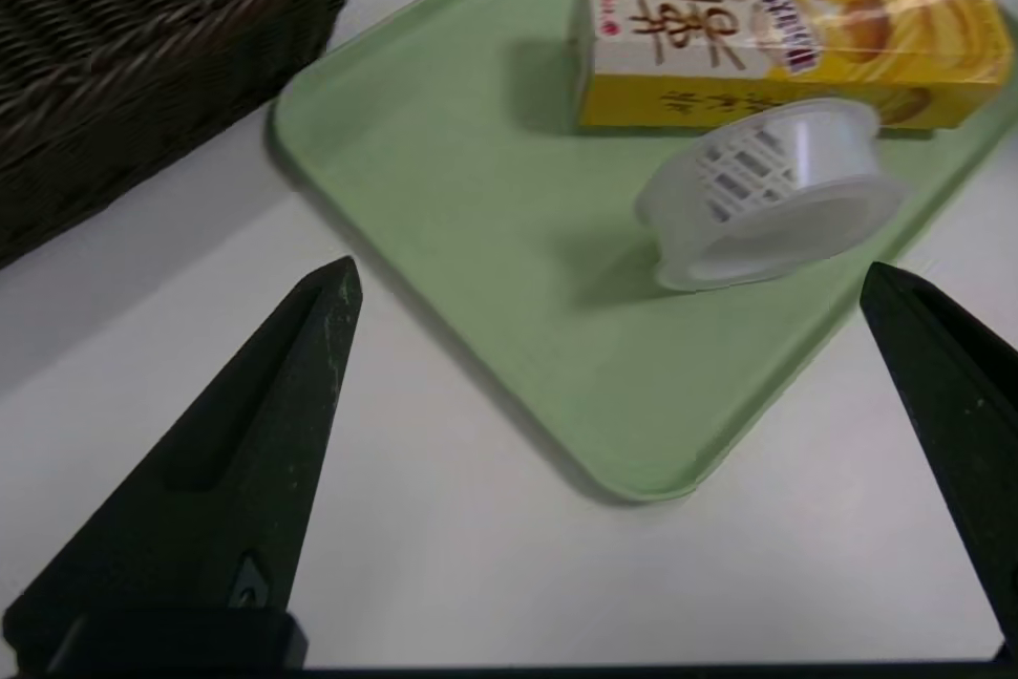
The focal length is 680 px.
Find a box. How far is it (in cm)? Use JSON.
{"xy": [708, 47], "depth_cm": 30.4}
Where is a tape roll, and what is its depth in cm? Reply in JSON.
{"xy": [773, 197], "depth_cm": 24.2}
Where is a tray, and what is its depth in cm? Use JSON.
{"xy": [428, 134], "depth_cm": 33.5}
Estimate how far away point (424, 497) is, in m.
0.279
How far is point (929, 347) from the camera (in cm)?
10.1
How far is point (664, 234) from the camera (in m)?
0.277
